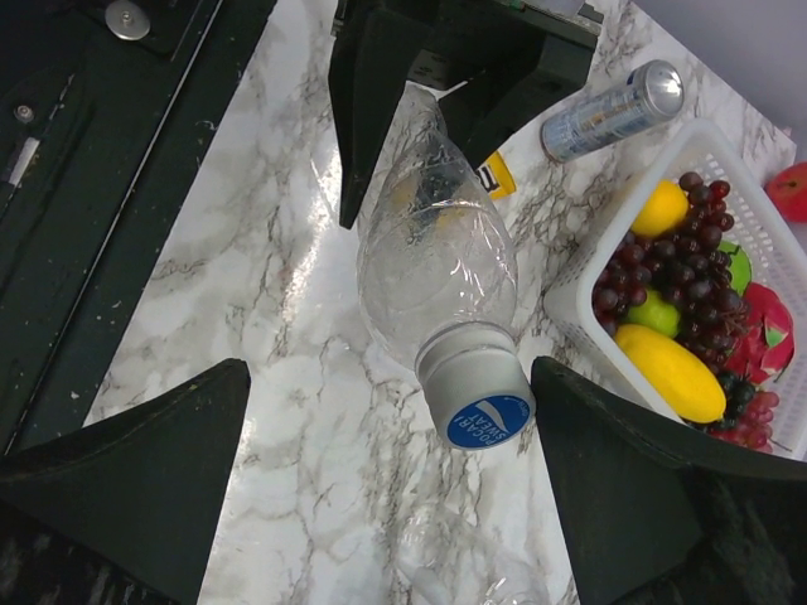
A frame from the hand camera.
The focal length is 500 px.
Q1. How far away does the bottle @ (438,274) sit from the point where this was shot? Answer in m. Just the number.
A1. 0.164

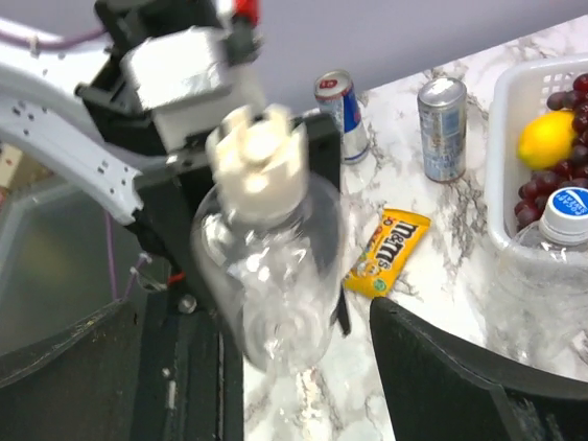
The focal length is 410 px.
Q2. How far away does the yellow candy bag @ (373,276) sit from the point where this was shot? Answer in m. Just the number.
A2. 0.497

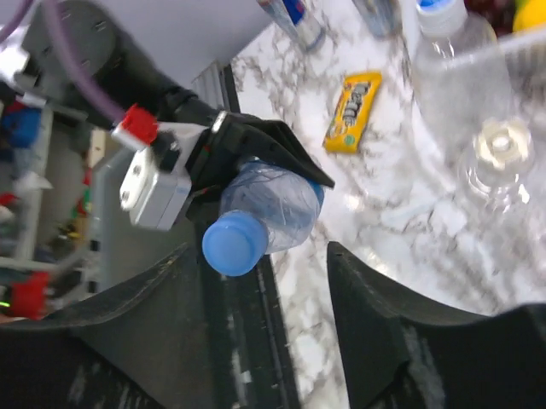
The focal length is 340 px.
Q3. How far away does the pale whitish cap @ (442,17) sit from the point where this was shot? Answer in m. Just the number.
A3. 0.237

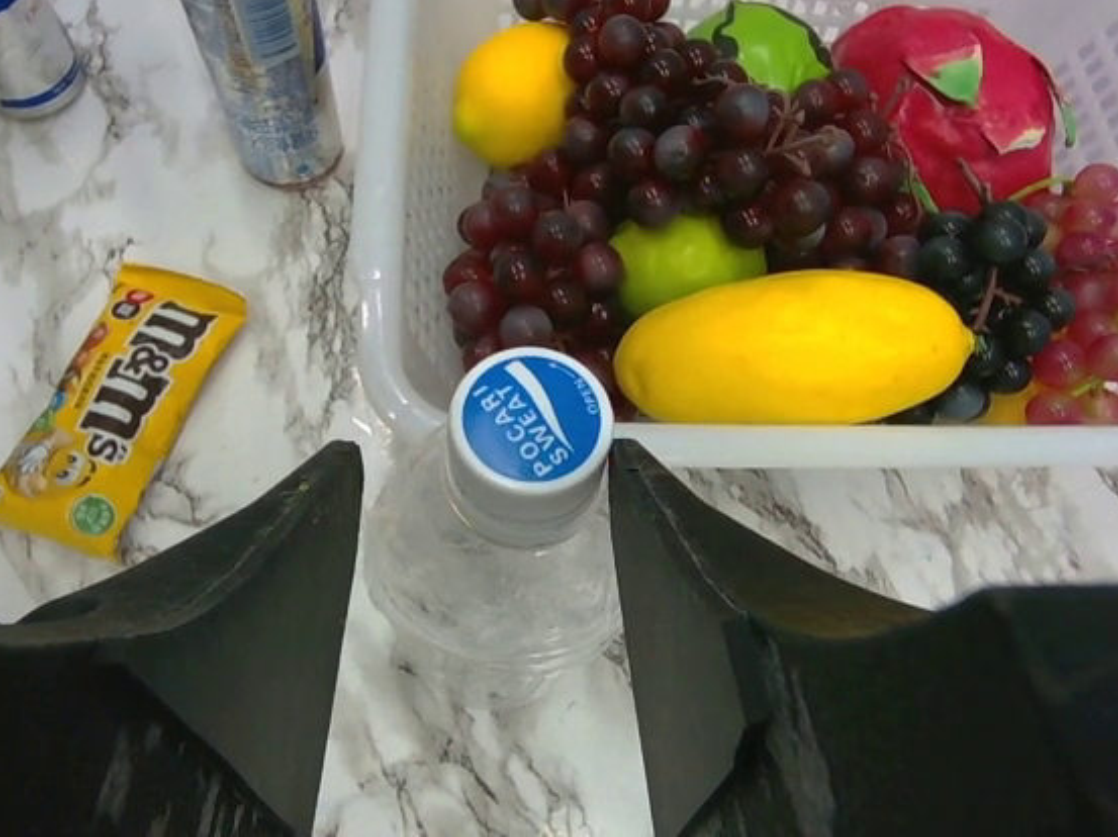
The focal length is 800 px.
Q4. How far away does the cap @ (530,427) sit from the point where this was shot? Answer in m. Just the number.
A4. 0.134

